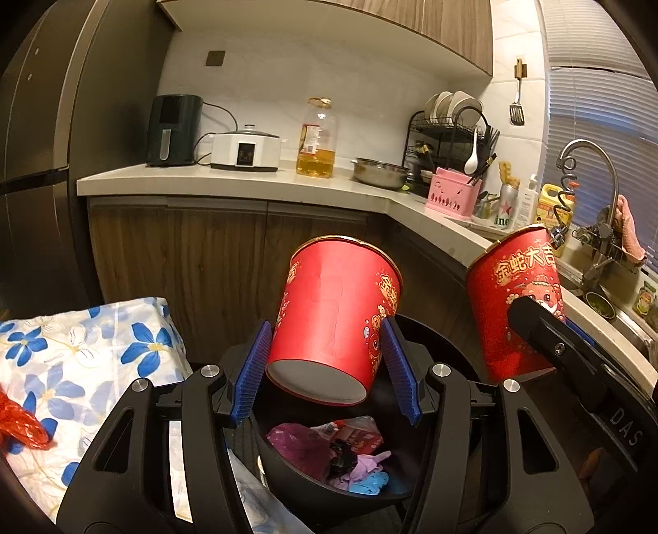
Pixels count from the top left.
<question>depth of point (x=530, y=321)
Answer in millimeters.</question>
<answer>89 mm</answer>
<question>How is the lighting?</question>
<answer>The kitchen is evenly and fairly brightly lit, with darker areas around the floor and bin.</answer>
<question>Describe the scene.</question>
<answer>This is a kitchen with a curved pale countertop over wood-look cabinets, holding small appliances, a bottle of yellow liquid and a dish rack. In front, a black two-jaw gripper is at a red paper cup above a dark bin with some trash in it, and a second gripper with another red cup is at the right. A blue-flowered cloth is at the lower left.</answer>
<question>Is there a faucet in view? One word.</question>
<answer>Yes</answer>
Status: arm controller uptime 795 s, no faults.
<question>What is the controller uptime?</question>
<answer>795 s</answer>
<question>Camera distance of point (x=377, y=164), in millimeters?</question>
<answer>995 mm</answer>
